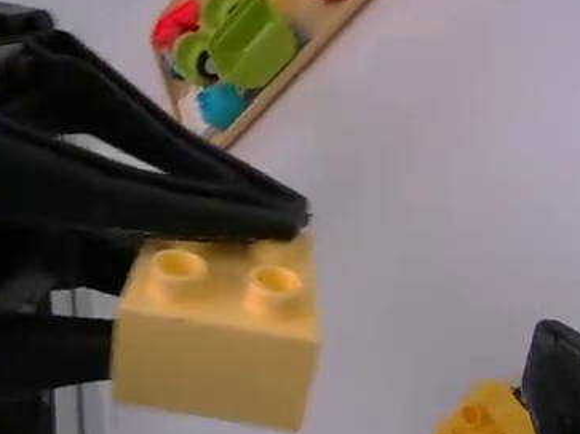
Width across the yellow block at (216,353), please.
0.032 m
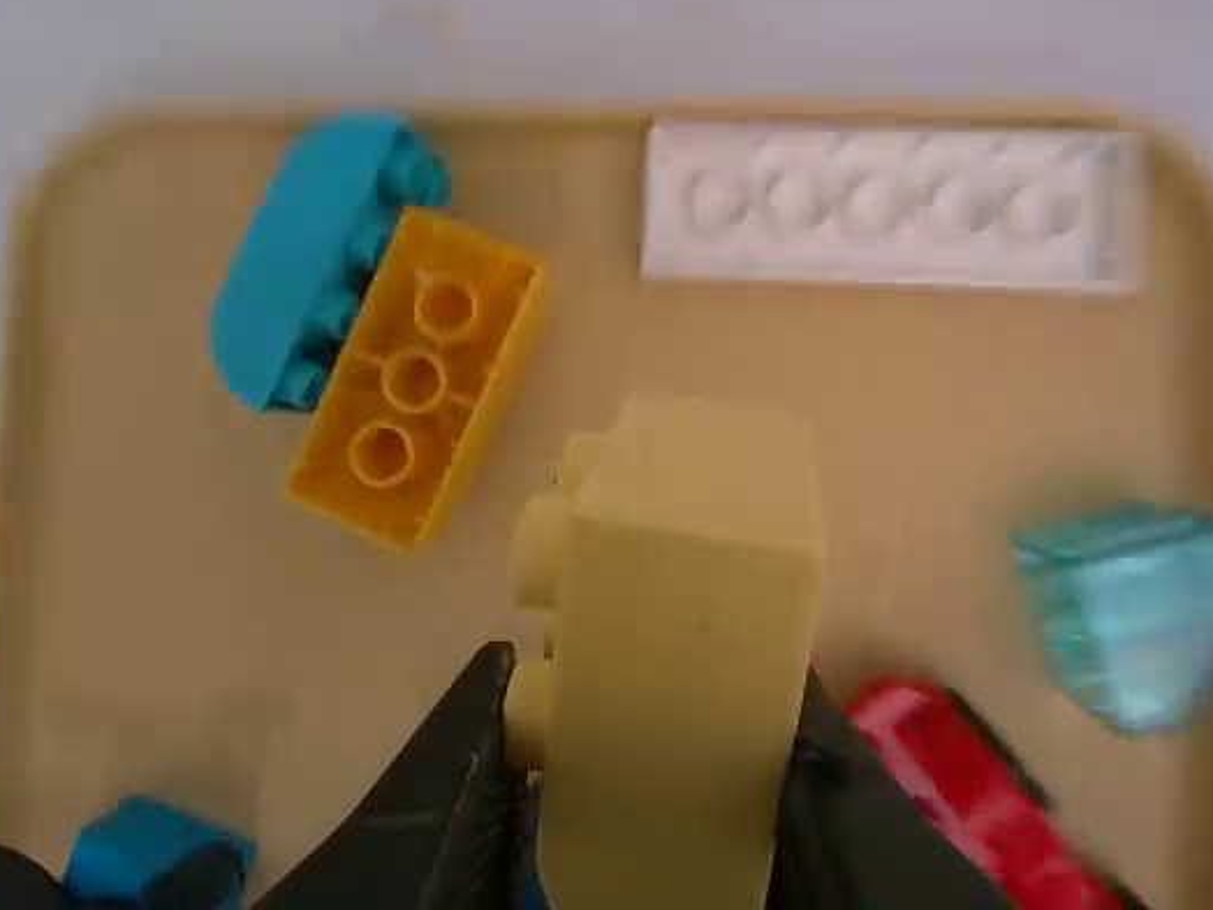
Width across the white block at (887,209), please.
0.031 m
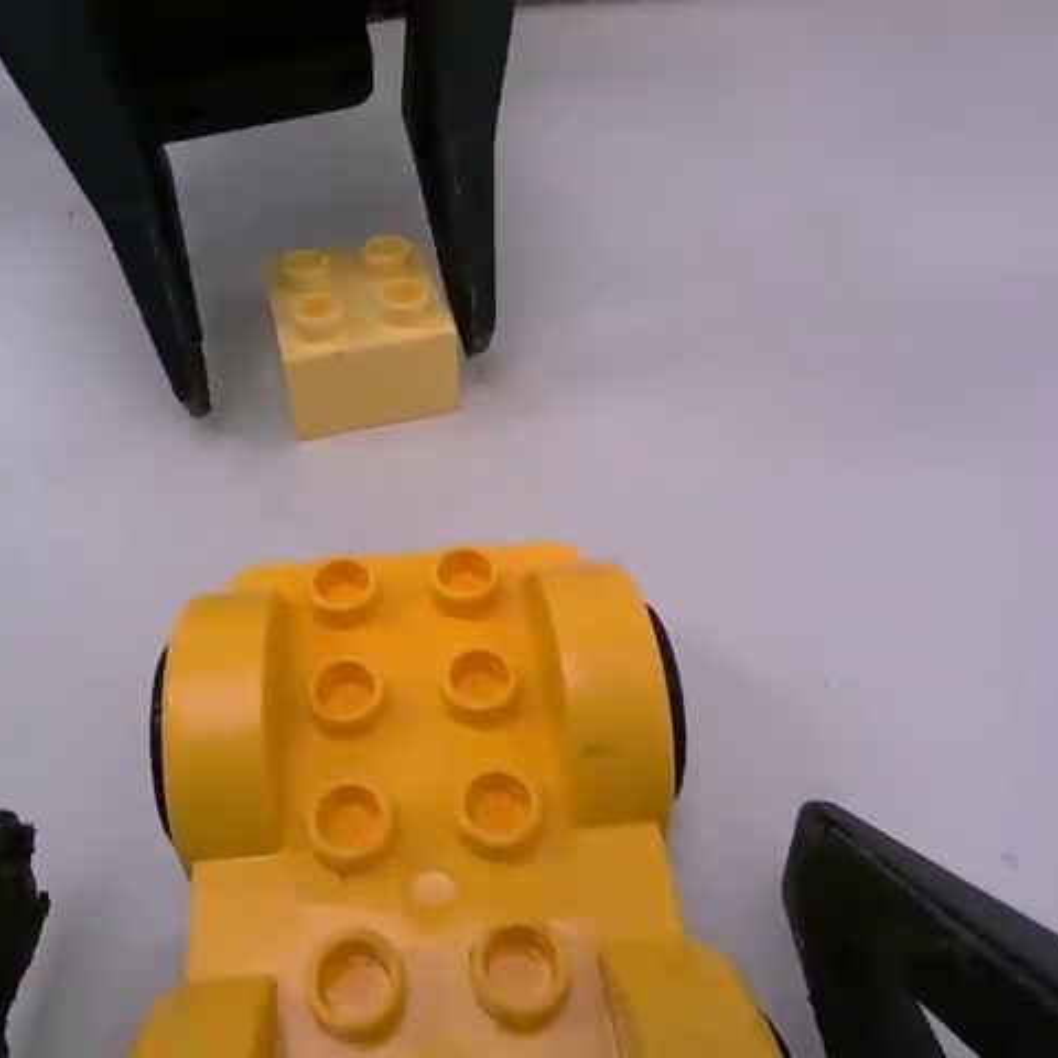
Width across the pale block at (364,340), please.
0.031 m
